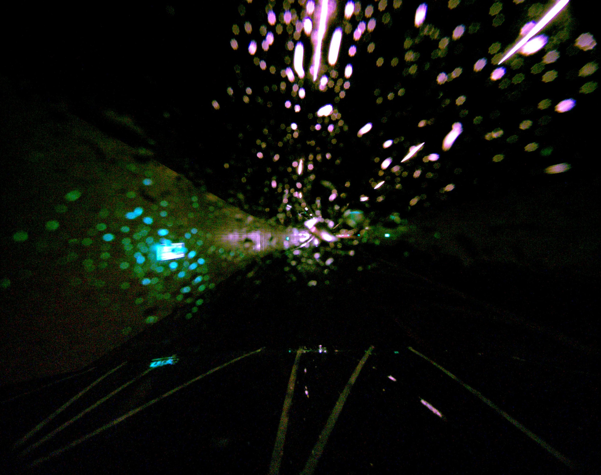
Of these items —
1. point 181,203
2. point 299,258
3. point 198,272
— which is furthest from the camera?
point 299,258

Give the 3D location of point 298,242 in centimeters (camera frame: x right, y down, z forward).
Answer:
(-60, 48, 3877)

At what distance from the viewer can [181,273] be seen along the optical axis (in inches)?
191

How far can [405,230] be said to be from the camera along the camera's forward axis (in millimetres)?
21447

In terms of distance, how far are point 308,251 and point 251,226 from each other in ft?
28.0

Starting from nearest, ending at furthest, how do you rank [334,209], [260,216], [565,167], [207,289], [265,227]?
[207,289]
[565,167]
[260,216]
[265,227]
[334,209]

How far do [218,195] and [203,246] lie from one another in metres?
2.16

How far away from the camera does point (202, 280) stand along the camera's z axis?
593cm

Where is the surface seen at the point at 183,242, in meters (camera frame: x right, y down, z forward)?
(-2.78, 0.07, 4.97)

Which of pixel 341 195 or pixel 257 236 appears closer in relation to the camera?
pixel 257 236

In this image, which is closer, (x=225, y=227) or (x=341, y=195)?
(x=225, y=227)

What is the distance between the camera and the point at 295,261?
582 inches

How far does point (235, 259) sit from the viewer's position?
952 cm

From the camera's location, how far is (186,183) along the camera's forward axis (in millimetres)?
5042

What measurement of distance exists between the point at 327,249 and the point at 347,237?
51.0 metres

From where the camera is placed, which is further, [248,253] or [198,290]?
[248,253]

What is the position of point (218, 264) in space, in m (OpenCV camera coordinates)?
(-2.87, 0.85, 7.31)

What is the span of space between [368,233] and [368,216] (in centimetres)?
335

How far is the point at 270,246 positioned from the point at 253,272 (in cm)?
934

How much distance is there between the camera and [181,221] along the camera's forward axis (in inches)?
193

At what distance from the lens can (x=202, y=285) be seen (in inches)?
231

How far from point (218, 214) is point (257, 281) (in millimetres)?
2897

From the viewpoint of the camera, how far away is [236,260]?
9.84m
